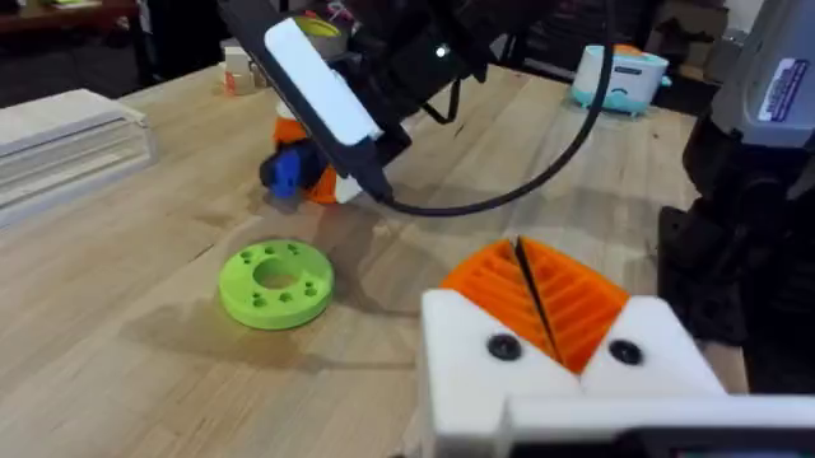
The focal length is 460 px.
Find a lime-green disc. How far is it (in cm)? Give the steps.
Location: (275, 284)
Endpoints: (219, 284), (333, 284)
Span in pixels = 333 - 219 = 114 px
Physical span ≈ 8.6 cm
Depth = focal length × physical span / span in pixels = 460 × 8.6 / 114 = 34.7 cm
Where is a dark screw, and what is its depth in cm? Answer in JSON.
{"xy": [502, 344], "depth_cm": 11.6}
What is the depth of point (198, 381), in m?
0.310
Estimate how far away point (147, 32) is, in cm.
235.5
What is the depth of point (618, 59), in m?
0.740
